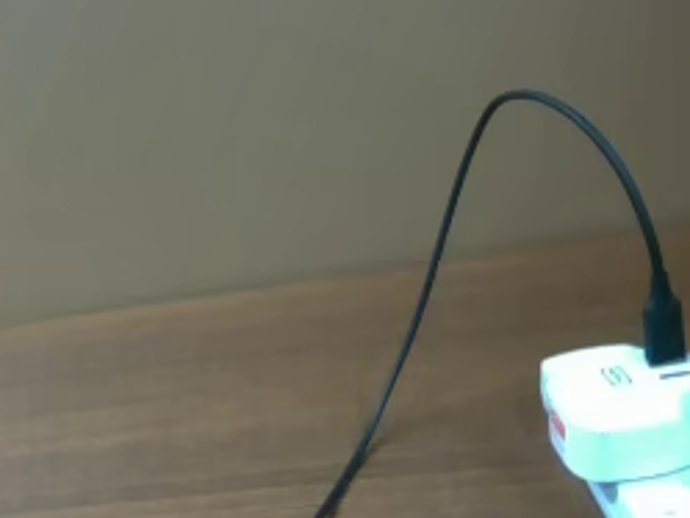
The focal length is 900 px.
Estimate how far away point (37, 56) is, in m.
0.58
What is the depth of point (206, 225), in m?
0.63
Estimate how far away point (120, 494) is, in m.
0.45
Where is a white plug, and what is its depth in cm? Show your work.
Pixel: (644, 422)
Edge pixels: (634, 348), (659, 473)
Span in pixels = sqrt((659 - 634)^2 + (473 - 348)^2) = 127 px
Real span: about 5.1 cm
Depth = focal length * real span / span in pixels = 900 * 5.1 / 127 = 36.1 cm
